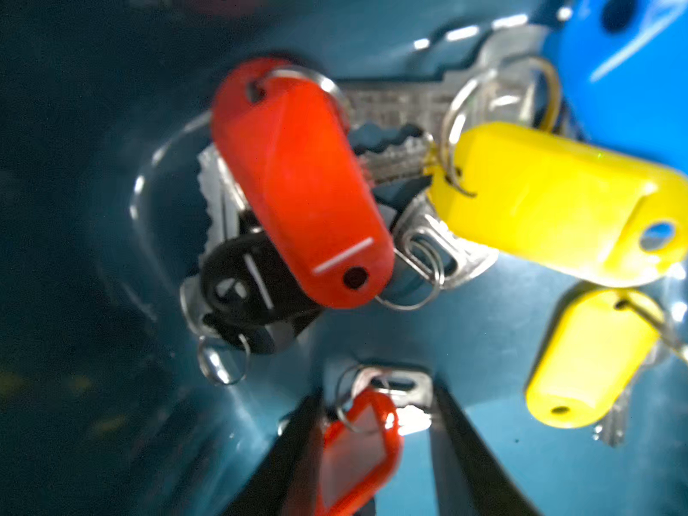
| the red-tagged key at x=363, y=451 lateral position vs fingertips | Left 0.002 meters. |
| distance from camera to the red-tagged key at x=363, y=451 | 0.082 meters. |
